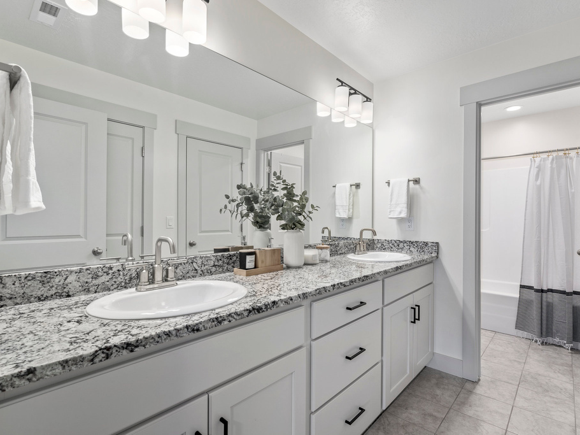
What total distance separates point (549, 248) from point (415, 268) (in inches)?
69.5

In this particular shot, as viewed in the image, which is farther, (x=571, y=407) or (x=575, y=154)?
(x=575, y=154)

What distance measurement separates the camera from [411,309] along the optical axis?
6.40ft

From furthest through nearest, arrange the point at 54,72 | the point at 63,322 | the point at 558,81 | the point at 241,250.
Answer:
the point at 558,81 > the point at 241,250 > the point at 54,72 > the point at 63,322

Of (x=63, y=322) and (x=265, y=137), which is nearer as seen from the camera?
(x=63, y=322)

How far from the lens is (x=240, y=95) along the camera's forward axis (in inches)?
64.9

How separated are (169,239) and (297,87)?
4.26 ft

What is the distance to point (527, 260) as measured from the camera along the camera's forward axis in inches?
115

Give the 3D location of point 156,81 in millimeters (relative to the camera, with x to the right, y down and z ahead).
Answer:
(-565, -578, 1336)

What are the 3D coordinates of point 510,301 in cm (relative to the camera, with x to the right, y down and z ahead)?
(217, 83, 295)

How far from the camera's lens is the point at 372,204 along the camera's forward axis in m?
2.67

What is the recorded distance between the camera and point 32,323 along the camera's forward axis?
0.84 m

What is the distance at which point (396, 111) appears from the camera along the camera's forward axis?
2.56 m

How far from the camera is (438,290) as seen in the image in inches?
91.3

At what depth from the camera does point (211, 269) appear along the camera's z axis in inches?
58.9

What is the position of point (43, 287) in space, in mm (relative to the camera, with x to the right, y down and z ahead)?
(-814, 232, 1052)

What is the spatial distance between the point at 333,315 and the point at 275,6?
1.71 metres

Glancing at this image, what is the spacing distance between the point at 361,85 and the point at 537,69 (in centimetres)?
119

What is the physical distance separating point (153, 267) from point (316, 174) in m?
1.27

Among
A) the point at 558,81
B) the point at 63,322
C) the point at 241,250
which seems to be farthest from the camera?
the point at 558,81

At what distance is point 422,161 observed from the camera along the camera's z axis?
240cm

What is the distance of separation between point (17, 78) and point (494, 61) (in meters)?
2.58
